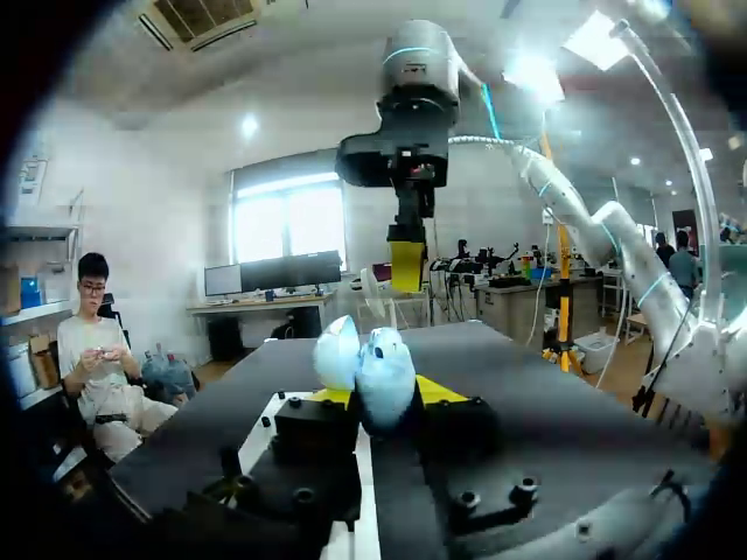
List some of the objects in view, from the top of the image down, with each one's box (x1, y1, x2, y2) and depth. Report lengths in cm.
1. black computer monitor: [289, 250, 341, 286], 246.8 cm
2. black computer monitor: [240, 258, 291, 293], 241.3 cm
3. black computer monitor: [204, 265, 243, 296], 235.3 cm
4. white desk: [187, 292, 335, 330], 208.8 cm
5. black computer tower: [208, 317, 246, 362], 242.5 cm

